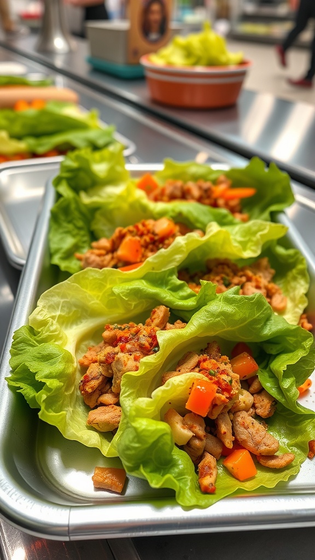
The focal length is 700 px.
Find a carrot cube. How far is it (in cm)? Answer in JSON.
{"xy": [240, 465], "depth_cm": 46.3}
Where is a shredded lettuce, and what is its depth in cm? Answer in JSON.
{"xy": [197, 51], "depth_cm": 105.9}
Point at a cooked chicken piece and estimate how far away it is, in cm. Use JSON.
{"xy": [253, 435], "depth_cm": 47.6}
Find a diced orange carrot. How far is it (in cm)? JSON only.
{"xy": [201, 397], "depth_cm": 46.1}
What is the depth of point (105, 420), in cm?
48.0
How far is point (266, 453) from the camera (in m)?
0.468
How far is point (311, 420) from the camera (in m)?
0.491
